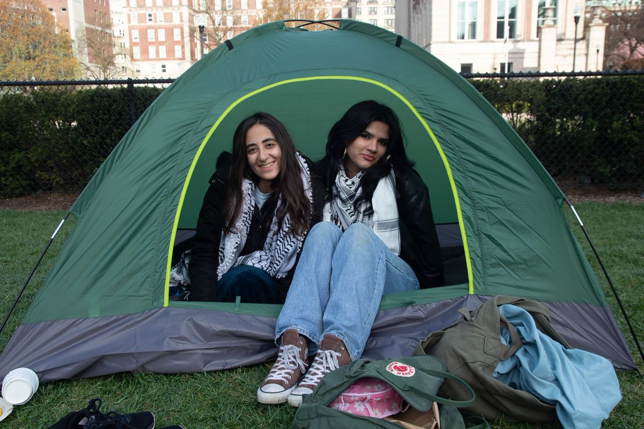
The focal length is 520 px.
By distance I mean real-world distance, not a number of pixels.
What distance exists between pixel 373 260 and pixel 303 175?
0.61 meters

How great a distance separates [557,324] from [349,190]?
103 cm

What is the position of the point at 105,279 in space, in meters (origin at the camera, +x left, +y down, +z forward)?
(0.86, 0.26, 2.05)

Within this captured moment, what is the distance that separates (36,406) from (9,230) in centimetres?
334

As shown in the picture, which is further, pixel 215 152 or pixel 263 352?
pixel 215 152

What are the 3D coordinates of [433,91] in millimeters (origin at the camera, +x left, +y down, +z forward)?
(-479, -530, 2223)

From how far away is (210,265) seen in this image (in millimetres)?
2312

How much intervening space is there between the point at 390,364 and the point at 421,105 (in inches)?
46.3

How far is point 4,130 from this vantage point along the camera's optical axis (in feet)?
17.7

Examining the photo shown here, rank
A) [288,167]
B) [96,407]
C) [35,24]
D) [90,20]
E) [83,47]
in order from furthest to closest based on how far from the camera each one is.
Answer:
[90,20], [83,47], [35,24], [288,167], [96,407]

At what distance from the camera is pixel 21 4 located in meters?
21.5

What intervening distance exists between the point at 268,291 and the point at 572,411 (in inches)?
49.2

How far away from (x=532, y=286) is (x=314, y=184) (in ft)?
3.43

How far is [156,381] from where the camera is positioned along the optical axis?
6.30 feet

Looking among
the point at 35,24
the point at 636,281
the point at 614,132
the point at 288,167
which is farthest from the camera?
the point at 35,24

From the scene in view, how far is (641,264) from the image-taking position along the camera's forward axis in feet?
11.0

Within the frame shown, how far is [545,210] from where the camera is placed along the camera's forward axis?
2160 mm

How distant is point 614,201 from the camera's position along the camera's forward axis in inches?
207

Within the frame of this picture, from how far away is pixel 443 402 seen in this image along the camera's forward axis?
1396 millimetres

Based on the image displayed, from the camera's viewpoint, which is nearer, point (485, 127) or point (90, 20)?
point (485, 127)

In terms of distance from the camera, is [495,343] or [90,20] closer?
[495,343]

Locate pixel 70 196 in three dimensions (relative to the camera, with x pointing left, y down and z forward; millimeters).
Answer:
(2821, -201, 5781)

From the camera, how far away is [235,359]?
201 centimetres
